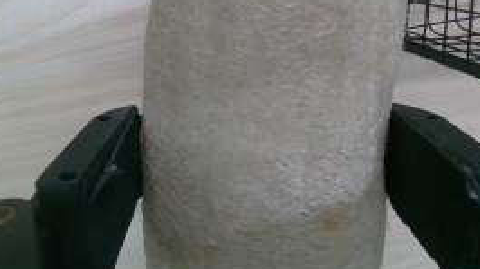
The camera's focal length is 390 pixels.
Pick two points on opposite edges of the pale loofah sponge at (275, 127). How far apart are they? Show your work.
Physical size ~ 5.1 cm
Endpoints: (145, 117), (383, 137)
Size in the image = sqrt((383 - 145)**2 + (137 - 117)**2) = 239 px
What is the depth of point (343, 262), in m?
0.08
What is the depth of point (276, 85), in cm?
7.4
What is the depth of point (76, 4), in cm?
16.8
